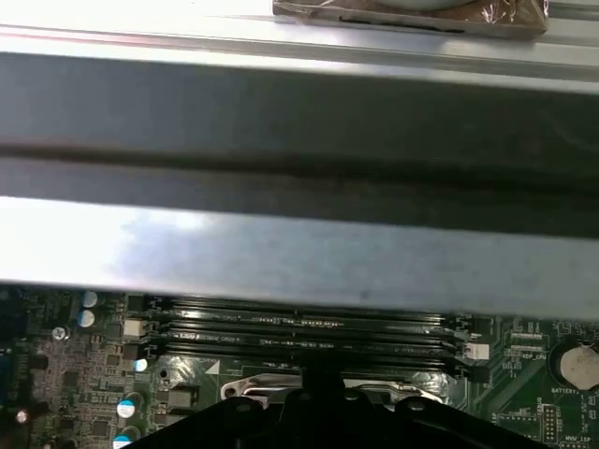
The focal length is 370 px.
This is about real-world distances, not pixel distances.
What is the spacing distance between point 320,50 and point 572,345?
0.673 feet

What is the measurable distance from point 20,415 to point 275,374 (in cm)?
11.2

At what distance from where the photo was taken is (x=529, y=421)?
17.3 cm

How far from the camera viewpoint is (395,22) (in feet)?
0.717

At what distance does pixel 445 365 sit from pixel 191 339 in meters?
0.120

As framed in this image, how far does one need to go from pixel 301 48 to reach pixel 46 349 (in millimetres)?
211

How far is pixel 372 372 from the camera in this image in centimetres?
16.9

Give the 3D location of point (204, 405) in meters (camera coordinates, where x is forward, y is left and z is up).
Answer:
(0.172, 0.044, -0.082)

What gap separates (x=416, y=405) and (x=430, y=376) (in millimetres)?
27

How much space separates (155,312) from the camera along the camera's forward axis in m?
0.168

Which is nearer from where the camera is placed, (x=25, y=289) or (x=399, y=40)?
(x=25, y=289)

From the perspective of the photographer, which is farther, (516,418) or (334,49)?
(334,49)

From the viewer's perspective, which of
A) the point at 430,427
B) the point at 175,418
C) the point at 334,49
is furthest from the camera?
the point at 334,49

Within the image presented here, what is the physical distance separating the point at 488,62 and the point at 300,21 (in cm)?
11.5

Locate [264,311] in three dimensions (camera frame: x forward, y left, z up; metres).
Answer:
(0.168, 0.016, -0.038)

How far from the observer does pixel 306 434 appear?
13.0 centimetres

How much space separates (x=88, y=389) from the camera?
0.564 ft

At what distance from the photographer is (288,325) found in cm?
17.4

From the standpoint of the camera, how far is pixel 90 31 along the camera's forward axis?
21.9 cm

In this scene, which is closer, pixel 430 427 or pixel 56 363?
pixel 430 427

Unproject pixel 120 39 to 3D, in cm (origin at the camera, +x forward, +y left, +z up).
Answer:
(22.1, 10.8, 11.4)

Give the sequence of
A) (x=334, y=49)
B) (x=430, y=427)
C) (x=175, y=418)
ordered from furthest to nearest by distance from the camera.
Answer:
(x=334, y=49)
(x=175, y=418)
(x=430, y=427)

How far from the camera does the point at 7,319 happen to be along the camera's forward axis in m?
0.170
